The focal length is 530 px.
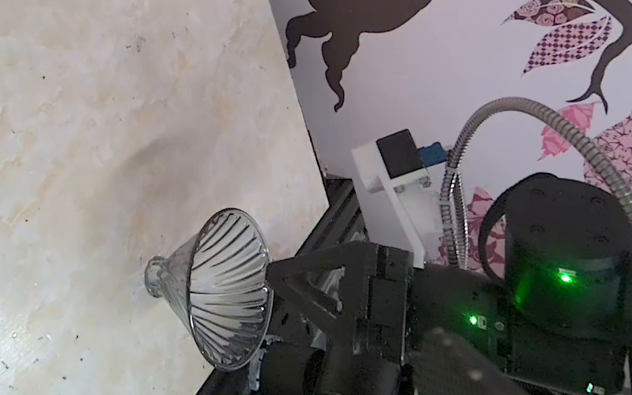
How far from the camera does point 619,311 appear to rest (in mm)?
357

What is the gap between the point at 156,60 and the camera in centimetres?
47.2

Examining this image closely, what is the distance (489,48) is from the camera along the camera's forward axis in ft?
2.225

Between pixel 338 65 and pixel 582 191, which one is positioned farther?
pixel 338 65

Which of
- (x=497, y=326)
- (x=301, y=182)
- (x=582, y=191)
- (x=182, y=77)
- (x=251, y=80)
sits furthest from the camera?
(x=301, y=182)

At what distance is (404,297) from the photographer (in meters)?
0.390

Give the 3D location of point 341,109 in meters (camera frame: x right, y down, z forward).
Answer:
(0.033, -0.120, 0.785)

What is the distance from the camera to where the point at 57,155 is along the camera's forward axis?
37.3 cm

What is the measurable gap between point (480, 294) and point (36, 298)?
0.965 feet

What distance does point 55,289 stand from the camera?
37.4 centimetres

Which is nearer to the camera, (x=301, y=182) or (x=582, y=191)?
(x=582, y=191)

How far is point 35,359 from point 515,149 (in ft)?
1.911

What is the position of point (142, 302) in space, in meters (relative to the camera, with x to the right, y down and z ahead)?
(-0.148, 0.083, 0.454)

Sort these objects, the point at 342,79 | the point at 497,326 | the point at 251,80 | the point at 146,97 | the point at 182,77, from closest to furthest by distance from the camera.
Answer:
the point at 497,326
the point at 146,97
the point at 182,77
the point at 251,80
the point at 342,79

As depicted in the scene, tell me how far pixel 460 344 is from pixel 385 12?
643 mm

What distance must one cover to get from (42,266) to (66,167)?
0.229ft

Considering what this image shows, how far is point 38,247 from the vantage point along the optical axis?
1.182ft

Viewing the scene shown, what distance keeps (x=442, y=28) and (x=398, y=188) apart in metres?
0.330

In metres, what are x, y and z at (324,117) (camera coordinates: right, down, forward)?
(0.010, -0.112, 0.801)

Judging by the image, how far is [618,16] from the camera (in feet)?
2.038

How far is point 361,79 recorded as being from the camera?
0.753 metres

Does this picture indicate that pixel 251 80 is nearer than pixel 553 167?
Yes

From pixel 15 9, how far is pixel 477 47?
0.532 metres
